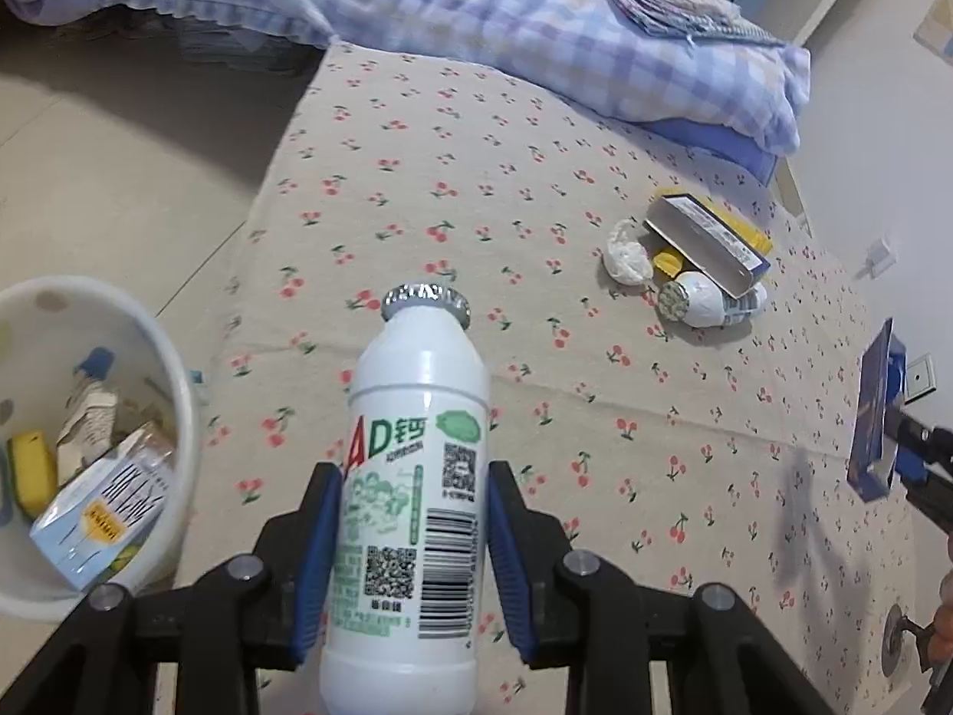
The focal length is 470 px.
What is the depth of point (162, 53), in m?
0.769
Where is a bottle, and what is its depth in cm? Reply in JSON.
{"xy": [397, 673], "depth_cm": 8.2}
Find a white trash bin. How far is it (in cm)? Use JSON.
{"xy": [18, 390], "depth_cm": 24.4}
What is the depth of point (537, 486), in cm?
21.6
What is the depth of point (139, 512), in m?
0.248
